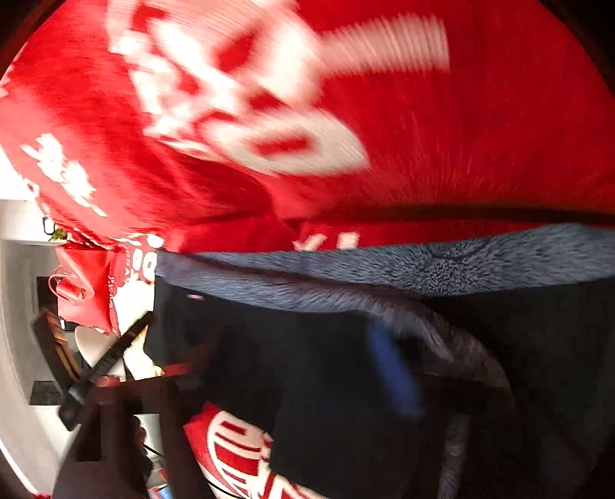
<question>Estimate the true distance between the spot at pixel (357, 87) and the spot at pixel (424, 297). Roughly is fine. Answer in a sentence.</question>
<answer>The spot at pixel (357, 87) and the spot at pixel (424, 297) are 14 cm apart.</answer>
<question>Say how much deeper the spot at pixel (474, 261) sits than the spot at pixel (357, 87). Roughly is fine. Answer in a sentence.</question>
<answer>Compared with the spot at pixel (357, 87), the spot at pixel (474, 261) is farther from the lens by 5 cm.</answer>
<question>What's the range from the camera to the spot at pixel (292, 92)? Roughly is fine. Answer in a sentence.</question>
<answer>In this image, the depth of the spot at pixel (292, 92) is roughly 10 cm.</answer>
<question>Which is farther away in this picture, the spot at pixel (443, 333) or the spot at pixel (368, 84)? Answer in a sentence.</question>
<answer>When the spot at pixel (443, 333) and the spot at pixel (368, 84) are compared by camera distance, the farther is the spot at pixel (443, 333).</answer>
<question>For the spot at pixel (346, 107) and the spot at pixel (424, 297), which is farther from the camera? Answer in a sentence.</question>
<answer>Ranking the spot at pixel (346, 107) and the spot at pixel (424, 297) by depth, the farther comes out as the spot at pixel (424, 297).</answer>
